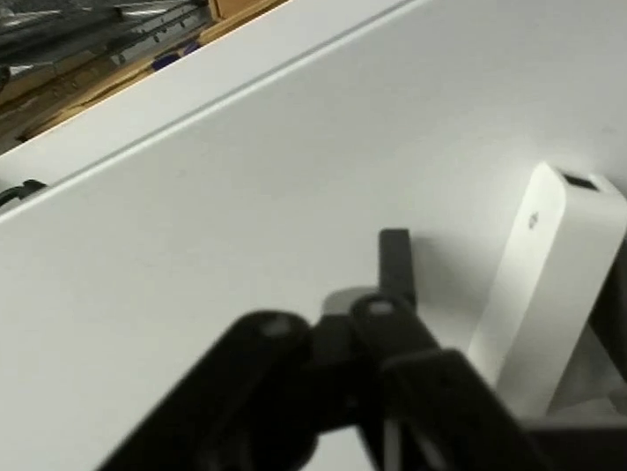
In this photo, does the surface at (167, 16) lie less than 50 cm from the point the shot was taken from? no
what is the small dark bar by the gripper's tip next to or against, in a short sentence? the small dark bar is against a plain white surface, right by the gripper's tip.
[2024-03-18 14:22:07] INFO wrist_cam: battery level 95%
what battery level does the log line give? 95%
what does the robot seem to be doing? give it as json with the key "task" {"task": "seems to be gripping or reaching for a small dark bar at a white surface"}
Give an estimate of the distance between the spot seen at (187, 235) and the surface at (469, 234). That's roughly 7.2 cm.
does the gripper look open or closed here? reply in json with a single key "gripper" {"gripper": "closed"}
